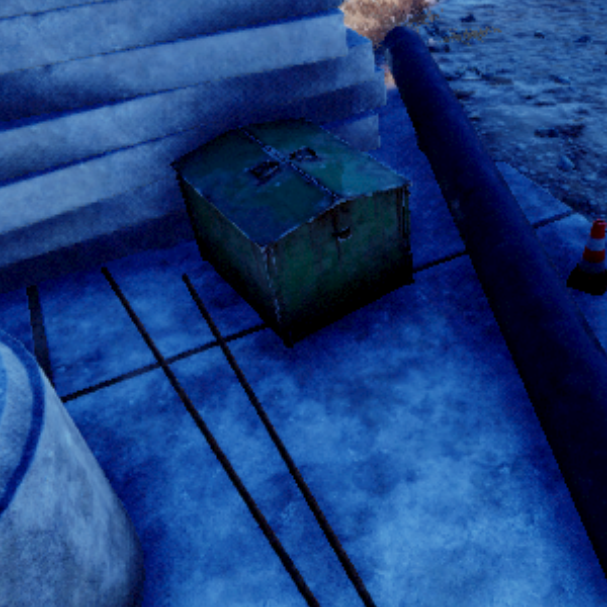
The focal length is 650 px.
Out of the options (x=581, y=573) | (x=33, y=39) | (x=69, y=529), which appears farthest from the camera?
(x=33, y=39)

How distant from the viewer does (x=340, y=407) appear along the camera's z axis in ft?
12.6

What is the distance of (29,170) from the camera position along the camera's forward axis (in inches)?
184

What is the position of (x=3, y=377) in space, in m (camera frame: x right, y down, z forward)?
(-1.06, 0.27, 2.56)

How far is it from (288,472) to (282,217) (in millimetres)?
1465

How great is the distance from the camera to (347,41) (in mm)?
5120

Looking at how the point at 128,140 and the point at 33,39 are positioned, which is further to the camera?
the point at 128,140

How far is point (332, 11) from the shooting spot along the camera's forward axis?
4.75m

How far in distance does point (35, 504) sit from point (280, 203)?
222cm

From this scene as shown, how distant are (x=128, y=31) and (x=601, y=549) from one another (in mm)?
4135

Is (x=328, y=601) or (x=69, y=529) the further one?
(x=328, y=601)

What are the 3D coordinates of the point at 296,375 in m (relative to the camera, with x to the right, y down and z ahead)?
(-0.02, 0.45, 4.10)

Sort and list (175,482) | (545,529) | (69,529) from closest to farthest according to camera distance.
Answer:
(69,529) < (545,529) < (175,482)

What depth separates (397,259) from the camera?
4.44 m

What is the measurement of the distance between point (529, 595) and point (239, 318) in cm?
261

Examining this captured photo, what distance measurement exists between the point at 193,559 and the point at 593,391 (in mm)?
2128

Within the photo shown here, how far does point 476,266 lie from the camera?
426 cm

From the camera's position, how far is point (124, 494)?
3.62 metres

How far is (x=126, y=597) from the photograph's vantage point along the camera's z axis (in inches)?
117

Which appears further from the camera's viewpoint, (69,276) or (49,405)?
(69,276)

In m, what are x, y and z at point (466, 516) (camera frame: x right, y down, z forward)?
(0.83, 1.08, 3.15)

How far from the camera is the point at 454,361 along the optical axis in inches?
156

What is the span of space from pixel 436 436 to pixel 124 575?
1681 millimetres
